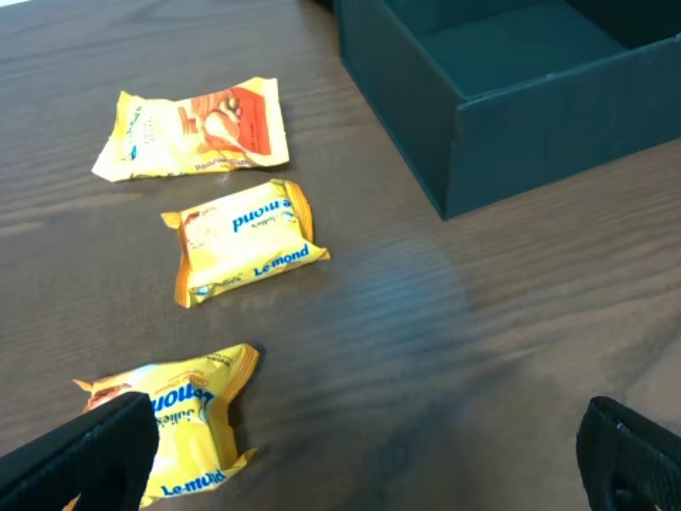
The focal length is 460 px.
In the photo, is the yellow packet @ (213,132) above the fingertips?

Yes.

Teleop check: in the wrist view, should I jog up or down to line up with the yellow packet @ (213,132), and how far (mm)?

On the wrist cam picture, the yellow packet @ (213,132) is away from where the fingers aim, vertically, by 17 millimeters up.

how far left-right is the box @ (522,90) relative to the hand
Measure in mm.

Laterally, the box lies away from the gripper tips by 71 millimeters to the right.

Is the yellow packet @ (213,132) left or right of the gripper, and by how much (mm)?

To line the gripper up with the yellow packet @ (213,132), it needs to move 91 millimeters to the left.

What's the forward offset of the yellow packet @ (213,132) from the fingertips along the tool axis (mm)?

Depth-wise, along the approach, the yellow packet @ (213,132) lies in front of the fingers by 214 millimeters.

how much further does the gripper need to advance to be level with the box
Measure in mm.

Depth-wise, along the approach, the box lies in front of the fingers by 144 millimeters.

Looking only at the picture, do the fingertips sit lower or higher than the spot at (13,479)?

The fingertips are higher in the picture.

